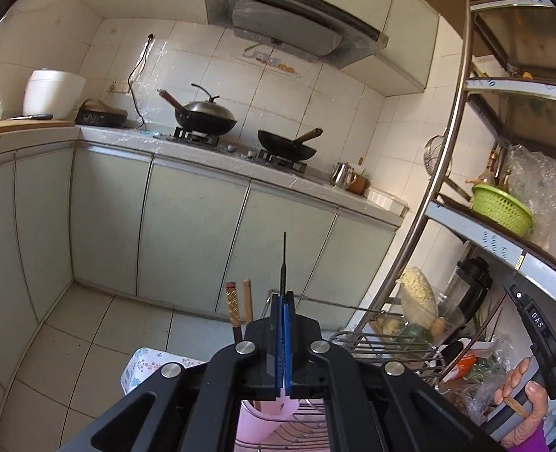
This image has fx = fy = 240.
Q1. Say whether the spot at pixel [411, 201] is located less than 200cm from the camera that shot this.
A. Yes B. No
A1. A

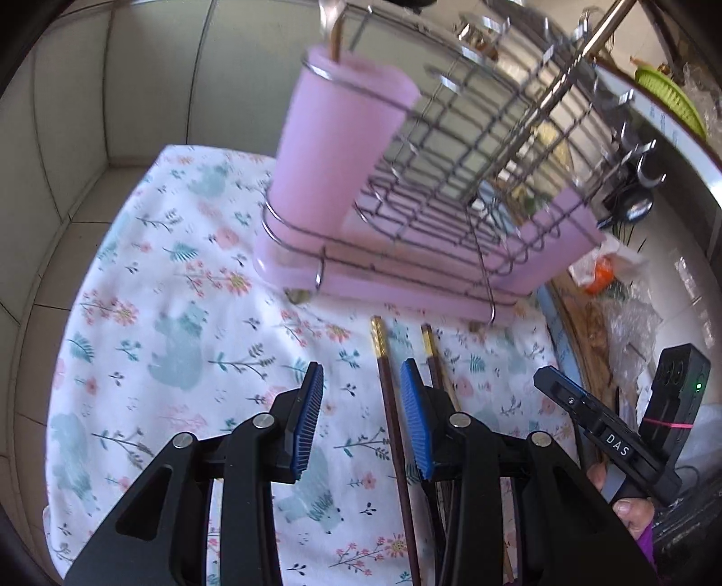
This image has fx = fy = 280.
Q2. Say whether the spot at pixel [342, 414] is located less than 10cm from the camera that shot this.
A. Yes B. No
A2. B

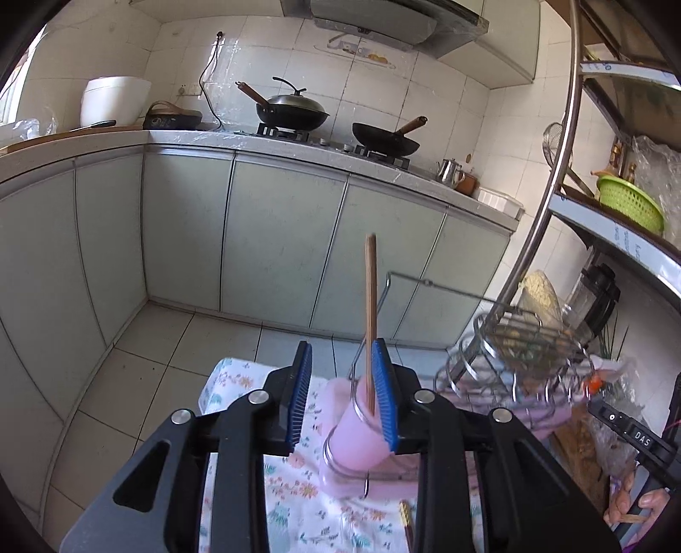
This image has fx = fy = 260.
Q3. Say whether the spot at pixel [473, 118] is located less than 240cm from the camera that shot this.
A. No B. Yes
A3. B

